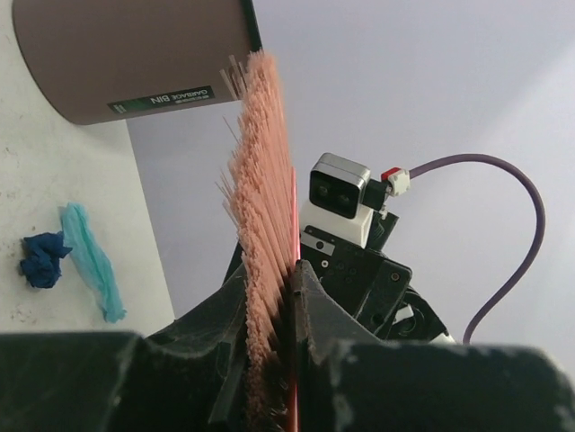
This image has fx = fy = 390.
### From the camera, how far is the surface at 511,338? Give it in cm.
The surface at 511,338 sits about 73.4 cm away.

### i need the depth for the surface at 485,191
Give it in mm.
The surface at 485,191 sits about 721 mm away.

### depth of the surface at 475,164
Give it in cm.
Estimated at 71.6 cm.

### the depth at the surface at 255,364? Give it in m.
0.085 m, roughly.

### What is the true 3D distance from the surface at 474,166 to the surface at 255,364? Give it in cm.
Estimated: 73.6 cm.

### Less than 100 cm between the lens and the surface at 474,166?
yep

